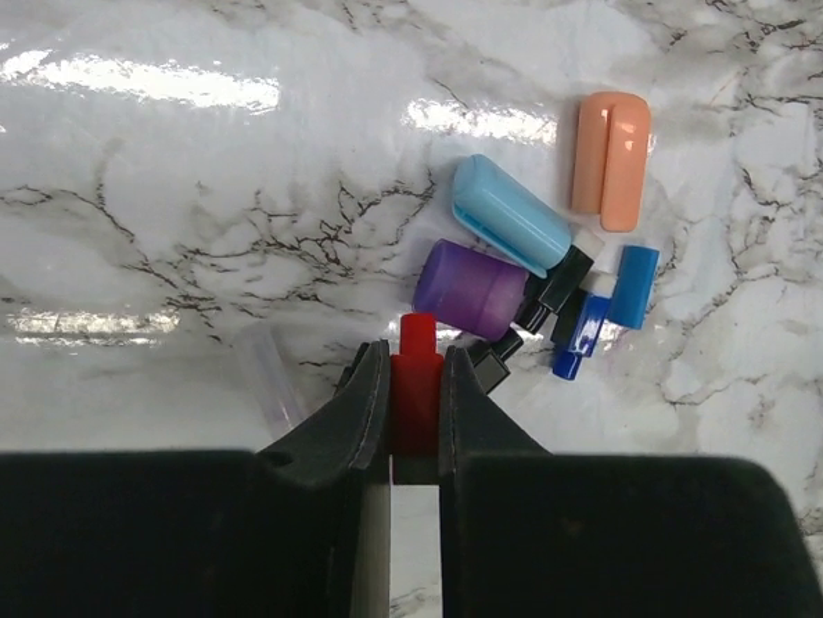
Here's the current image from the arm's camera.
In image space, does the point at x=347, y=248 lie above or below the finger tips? The point at x=347, y=248 appears above the finger tips in the image.
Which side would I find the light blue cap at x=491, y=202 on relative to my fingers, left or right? Confirmed: right.
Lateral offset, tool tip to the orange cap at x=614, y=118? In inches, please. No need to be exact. About 2 inches right, I think.
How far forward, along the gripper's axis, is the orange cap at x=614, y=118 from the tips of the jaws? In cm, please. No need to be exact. Roughly 7 centimetres.
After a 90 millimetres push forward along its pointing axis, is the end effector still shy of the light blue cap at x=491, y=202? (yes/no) no
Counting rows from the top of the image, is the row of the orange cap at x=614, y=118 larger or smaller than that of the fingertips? The row number is smaller for the orange cap at x=614, y=118.
